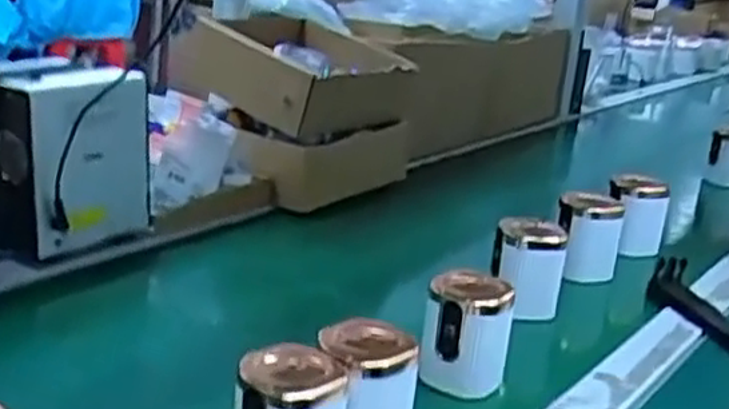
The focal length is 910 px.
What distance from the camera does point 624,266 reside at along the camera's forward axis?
95.9cm

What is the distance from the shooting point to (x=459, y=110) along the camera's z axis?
126.0 centimetres

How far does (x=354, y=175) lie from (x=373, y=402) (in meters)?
0.51

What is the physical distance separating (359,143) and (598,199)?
0.27 metres

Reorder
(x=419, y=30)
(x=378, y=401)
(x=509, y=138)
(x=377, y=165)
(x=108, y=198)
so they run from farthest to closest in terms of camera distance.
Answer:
(x=509, y=138), (x=419, y=30), (x=377, y=165), (x=108, y=198), (x=378, y=401)

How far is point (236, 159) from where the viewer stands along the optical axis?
37.82 inches

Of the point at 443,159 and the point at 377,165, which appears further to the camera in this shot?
the point at 443,159

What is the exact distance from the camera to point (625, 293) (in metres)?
0.98

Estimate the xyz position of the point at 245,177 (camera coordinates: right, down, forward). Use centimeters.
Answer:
(-12.8, -2.9, 98.0)

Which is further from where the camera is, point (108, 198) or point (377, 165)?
point (377, 165)

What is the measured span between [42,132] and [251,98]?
274 millimetres

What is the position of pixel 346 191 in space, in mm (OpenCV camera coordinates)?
(-20, -14, 1001)

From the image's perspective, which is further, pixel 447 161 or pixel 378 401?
pixel 447 161

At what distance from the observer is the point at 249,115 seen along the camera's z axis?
0.96 m

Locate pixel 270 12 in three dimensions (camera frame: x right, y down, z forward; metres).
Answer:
(-0.117, -0.239, 1.141)

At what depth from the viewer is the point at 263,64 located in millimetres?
922

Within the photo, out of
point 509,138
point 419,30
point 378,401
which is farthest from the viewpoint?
point 509,138

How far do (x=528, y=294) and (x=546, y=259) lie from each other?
3.3cm

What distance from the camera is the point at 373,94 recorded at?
1.00 meters

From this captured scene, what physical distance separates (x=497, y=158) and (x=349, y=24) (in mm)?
345

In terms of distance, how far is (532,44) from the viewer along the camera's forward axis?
1.40m

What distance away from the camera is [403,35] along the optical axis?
1.17 meters

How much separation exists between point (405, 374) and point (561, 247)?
0.912 ft
